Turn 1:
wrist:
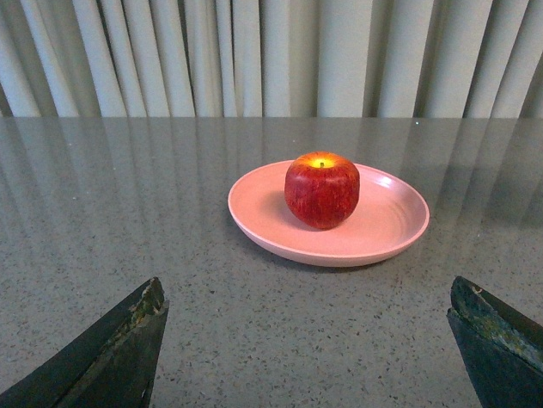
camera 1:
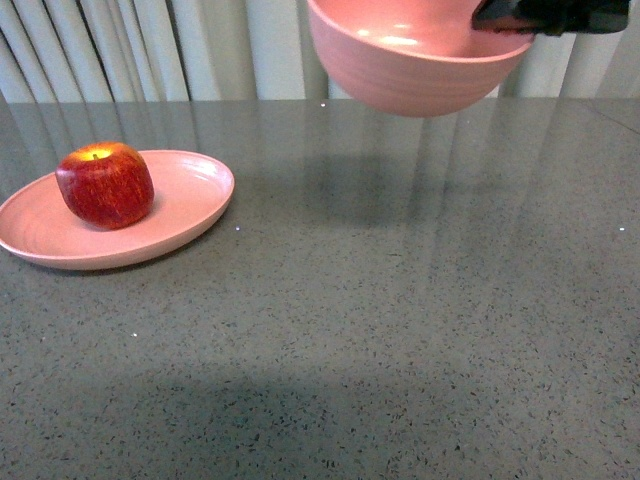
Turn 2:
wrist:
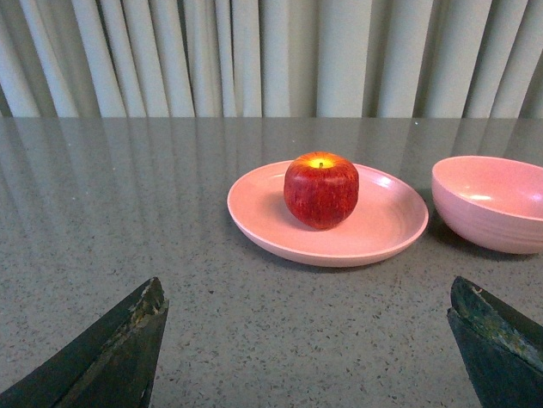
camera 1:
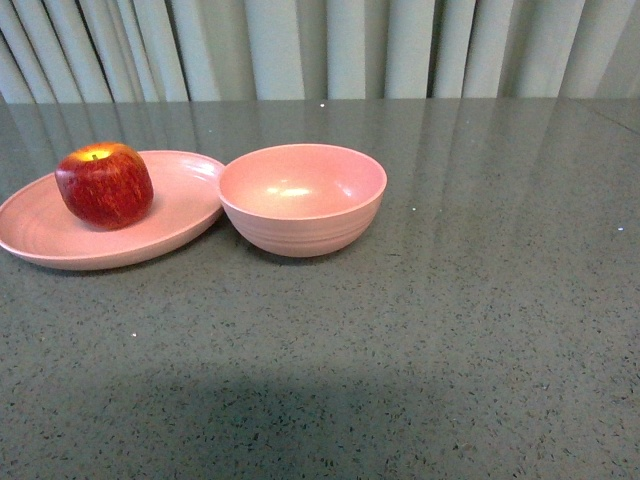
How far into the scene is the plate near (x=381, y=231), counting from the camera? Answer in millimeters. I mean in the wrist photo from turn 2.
331
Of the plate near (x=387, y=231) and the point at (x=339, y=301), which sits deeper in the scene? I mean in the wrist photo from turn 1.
plate near (x=387, y=231)
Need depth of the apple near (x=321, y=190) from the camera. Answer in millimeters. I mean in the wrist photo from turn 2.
299
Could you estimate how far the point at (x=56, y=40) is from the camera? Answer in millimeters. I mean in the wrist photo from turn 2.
639
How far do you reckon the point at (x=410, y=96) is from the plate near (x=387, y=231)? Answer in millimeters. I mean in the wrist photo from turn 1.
478
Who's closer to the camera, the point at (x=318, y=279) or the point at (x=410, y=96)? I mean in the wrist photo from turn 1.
point at (x=318, y=279)
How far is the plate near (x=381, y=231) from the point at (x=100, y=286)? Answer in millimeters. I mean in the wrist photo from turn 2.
253
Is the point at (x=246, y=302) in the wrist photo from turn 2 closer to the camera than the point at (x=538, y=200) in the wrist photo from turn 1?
yes
